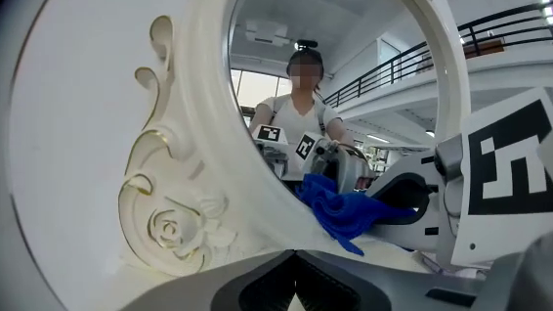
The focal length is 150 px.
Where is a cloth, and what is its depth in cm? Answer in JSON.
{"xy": [342, 208], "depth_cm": 13.5}
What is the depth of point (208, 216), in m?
0.14
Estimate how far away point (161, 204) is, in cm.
12.2
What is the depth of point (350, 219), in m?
0.14
